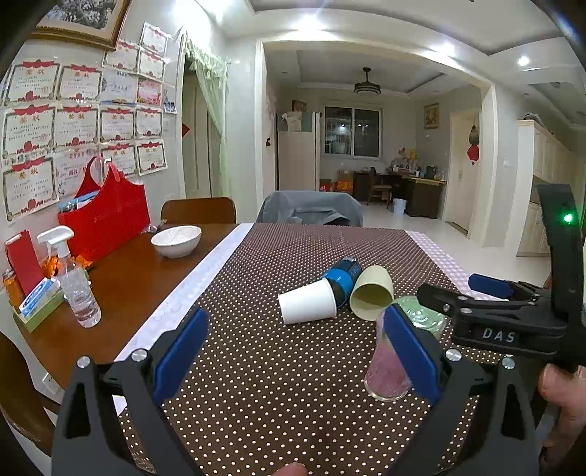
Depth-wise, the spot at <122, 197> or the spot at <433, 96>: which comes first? the spot at <122, 197>
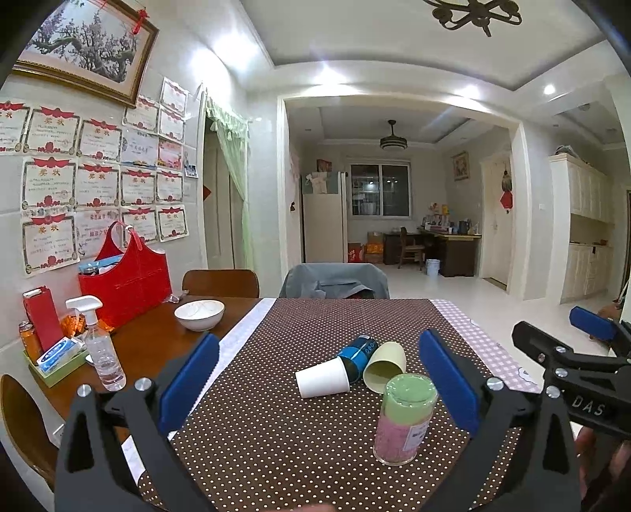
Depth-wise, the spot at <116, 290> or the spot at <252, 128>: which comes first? the spot at <116, 290>
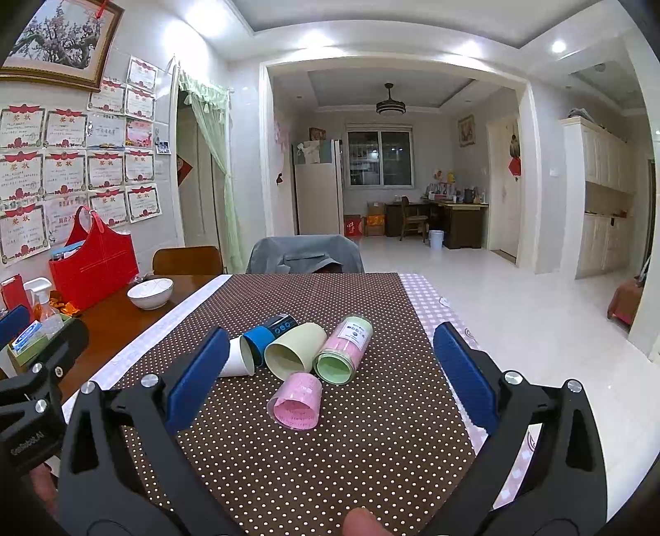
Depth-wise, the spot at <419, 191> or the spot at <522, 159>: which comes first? the spot at <522, 159>
